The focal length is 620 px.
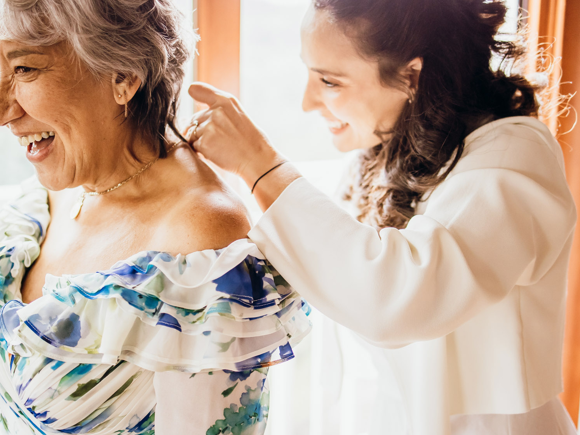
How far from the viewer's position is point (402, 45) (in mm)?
1003

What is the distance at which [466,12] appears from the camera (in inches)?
41.2

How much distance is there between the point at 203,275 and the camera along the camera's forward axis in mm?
796

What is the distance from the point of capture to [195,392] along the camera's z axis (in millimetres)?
788

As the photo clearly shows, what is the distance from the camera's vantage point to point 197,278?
79 cm

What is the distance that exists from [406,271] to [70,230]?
586mm

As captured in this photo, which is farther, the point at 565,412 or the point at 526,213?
the point at 565,412

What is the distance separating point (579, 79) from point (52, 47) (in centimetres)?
153

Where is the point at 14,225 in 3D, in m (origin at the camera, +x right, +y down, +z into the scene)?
(-0.50, 0.01, 1.10)

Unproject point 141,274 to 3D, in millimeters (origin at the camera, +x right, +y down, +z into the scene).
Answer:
(-193, 74, 796)

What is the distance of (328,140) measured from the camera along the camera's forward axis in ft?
7.93

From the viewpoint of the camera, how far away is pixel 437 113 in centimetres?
102

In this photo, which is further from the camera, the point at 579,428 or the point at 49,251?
the point at 579,428

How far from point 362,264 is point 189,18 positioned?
2.38 feet

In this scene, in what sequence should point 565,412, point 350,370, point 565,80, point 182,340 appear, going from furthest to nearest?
point 350,370
point 565,80
point 565,412
point 182,340

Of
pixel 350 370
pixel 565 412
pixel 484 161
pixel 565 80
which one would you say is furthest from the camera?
pixel 350 370

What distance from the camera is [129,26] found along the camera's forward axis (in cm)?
88

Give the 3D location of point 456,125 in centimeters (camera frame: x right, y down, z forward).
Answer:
(27, -15, 104)

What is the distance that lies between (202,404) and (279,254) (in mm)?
225

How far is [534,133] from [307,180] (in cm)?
38

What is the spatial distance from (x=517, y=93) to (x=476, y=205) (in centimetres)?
36

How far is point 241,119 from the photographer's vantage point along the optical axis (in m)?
1.00
